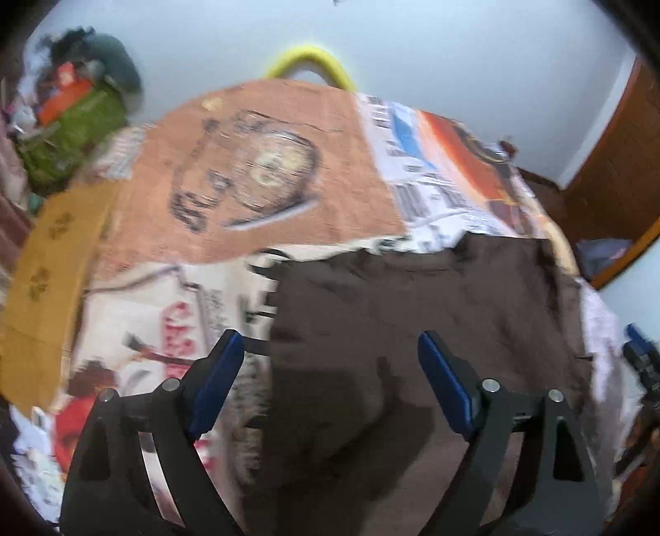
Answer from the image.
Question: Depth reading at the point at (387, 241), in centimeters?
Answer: Roughly 27.7 cm

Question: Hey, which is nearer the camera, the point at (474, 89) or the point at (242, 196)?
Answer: The point at (242, 196)

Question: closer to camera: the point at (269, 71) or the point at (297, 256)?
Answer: The point at (297, 256)

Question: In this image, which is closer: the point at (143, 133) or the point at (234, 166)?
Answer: The point at (234, 166)

